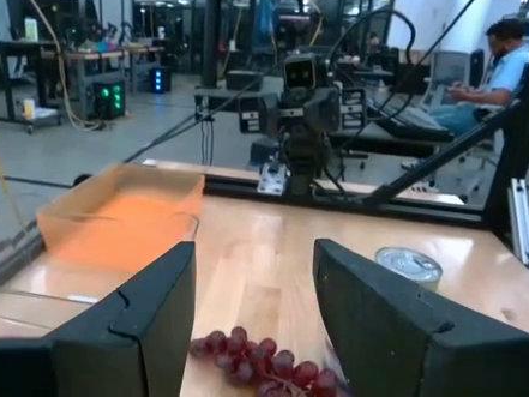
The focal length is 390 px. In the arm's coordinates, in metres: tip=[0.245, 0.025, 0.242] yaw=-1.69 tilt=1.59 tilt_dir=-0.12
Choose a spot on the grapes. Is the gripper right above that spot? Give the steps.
Grapes: pixel (264, 365)
Where the gripper would land: below the image
Offset right in the image ≈ 0.046 m
Offset up in the image ≈ 0.184 m
Image right, in the arm's axes = (cos(yaw), sin(yaw)) = (cos(-1.69), sin(-1.69)) = (-0.119, -0.993)
Image up, in the arm's axes = (-sin(yaw), cos(yaw)) = (0.993, -0.119)
Move = offset right · image right + offset up · image up = 0.046 · (-0.119, -0.993) + 0.184 · (0.993, -0.119) = (0.177, -0.068) m
New position = tip + move = (0.245, 0.025) + (0.177, -0.068) = (0.422, -0.043) m
Distance to move = √(0.177² + (-0.068)²) = 0.190 m
Lined up (within 0.02 m)? 0.190 ≥ 0.02, so no
